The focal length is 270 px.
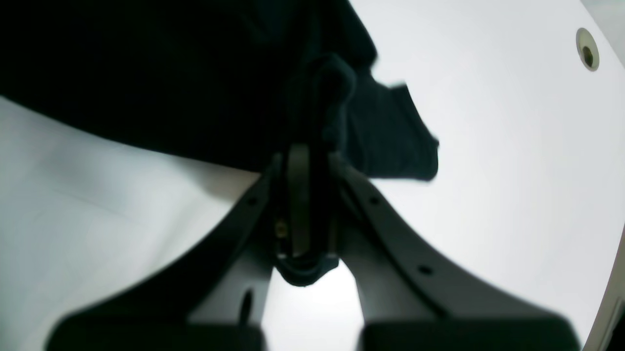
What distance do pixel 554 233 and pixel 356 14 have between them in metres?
0.361

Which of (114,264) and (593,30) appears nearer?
(114,264)

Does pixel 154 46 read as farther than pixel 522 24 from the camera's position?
No

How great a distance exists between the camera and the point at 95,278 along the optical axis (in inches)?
7.35

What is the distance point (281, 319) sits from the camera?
225 millimetres

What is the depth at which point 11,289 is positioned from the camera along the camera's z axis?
17.2cm

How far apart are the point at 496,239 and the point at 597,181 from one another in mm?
214

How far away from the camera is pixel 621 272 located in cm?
38.7

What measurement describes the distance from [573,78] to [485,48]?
6.53 inches

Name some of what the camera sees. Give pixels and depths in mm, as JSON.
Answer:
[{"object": "t-shirt", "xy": [147, 73], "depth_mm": 182}]

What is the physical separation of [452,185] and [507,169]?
0.085 m

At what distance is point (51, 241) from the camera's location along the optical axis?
0.587 ft

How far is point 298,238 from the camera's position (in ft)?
0.344

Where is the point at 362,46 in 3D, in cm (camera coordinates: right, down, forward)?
(4.7, -12.4, 25.6)

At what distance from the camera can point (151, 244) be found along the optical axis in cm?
19.7

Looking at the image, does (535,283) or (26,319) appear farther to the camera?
(535,283)

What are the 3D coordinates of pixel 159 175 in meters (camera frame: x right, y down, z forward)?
(-0.114, 0.000, 0.198)

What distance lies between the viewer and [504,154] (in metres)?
0.316
